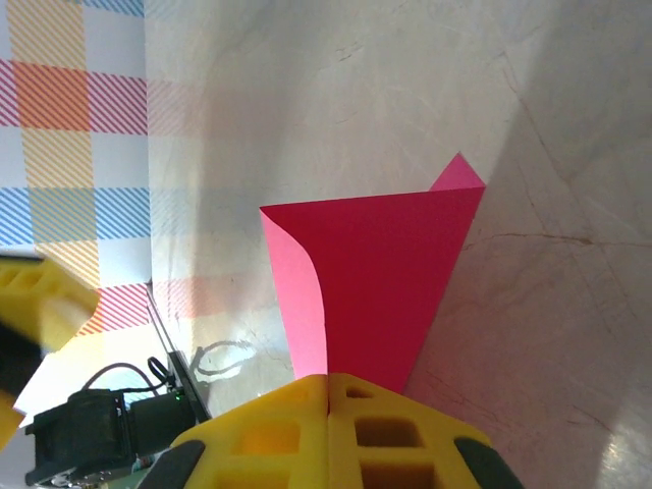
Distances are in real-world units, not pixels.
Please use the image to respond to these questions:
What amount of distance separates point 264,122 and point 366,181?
0.361 feet

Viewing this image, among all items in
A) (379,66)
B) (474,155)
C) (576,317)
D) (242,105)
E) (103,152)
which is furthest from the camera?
(103,152)

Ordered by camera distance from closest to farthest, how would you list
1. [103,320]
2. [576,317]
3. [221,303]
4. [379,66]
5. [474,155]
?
[576,317] → [474,155] → [379,66] → [221,303] → [103,320]

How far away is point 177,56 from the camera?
0.42 meters

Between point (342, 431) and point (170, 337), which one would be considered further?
point (170, 337)

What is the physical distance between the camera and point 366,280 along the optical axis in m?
0.12

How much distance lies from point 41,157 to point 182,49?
33.9cm

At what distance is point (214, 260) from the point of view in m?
0.36

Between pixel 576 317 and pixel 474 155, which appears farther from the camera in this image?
pixel 474 155

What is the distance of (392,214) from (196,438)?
0.267 feet

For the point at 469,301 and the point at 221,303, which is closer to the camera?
the point at 469,301

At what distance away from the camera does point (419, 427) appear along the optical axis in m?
0.07

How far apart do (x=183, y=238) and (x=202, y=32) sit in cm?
21.5

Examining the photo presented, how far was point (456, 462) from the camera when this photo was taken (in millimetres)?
57

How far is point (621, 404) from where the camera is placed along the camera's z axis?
97mm

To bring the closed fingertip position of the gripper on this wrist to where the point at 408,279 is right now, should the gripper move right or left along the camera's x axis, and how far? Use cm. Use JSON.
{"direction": "right", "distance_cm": 2.6}

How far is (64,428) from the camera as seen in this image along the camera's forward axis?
0.39 m

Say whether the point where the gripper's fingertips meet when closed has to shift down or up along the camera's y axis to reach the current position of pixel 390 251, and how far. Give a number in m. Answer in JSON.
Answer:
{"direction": "up", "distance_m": 0.034}

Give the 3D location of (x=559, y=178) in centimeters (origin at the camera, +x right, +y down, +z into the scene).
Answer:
(6.3, -1.8, 10.5)

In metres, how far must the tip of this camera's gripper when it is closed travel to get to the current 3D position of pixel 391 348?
0.05

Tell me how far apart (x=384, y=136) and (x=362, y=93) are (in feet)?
0.08

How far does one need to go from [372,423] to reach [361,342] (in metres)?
0.05

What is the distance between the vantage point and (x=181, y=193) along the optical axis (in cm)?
44.8

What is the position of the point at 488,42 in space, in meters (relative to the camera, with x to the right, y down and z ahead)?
(0.050, -0.061, 0.119)

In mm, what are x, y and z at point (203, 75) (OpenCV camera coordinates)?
(-105, -151, 352)

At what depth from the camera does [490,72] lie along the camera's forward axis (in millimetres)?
119

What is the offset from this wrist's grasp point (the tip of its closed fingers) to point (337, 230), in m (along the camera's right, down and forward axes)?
(0.003, -0.040, 0.026)
